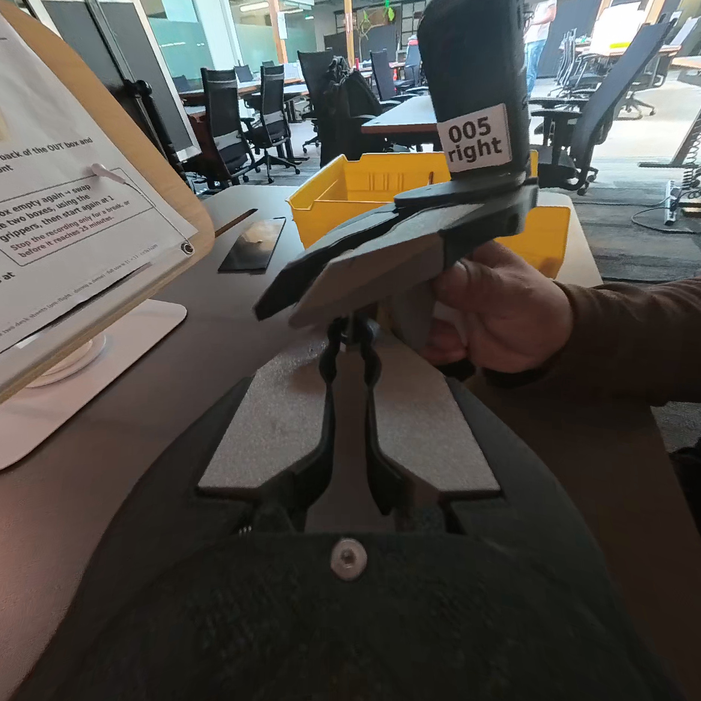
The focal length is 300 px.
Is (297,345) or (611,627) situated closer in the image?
(611,627)

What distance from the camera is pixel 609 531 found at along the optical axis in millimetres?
177

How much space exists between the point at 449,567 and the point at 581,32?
23.420 ft

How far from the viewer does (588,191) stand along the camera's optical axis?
252.7 centimetres

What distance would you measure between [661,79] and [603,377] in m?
6.739

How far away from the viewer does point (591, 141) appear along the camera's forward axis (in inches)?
60.63

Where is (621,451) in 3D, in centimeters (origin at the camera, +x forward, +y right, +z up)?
(21.0, 18.7, -7.0)

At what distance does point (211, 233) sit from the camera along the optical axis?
13.33 inches

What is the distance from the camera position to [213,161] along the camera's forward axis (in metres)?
2.341

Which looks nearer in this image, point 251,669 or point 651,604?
point 251,669

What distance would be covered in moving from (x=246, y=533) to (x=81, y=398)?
0.316m

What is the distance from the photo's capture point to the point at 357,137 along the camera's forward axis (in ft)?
5.819

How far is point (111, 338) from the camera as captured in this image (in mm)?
343

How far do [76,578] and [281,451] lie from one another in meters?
0.214

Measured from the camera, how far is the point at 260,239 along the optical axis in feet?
1.688

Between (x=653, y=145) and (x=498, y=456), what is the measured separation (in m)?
5.071

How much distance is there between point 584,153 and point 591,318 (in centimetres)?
203.9

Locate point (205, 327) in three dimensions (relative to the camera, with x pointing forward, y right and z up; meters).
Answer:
(0.349, -0.168, 0.027)

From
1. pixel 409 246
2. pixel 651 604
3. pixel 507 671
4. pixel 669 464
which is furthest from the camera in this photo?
pixel 669 464

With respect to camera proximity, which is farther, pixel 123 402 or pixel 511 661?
pixel 123 402

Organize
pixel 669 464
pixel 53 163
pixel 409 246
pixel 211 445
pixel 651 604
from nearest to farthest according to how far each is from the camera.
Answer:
1. pixel 211 445
2. pixel 409 246
3. pixel 651 604
4. pixel 669 464
5. pixel 53 163

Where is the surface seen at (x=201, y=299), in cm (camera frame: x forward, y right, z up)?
(39.4, -19.5, 6.7)

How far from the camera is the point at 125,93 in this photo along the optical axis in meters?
0.653
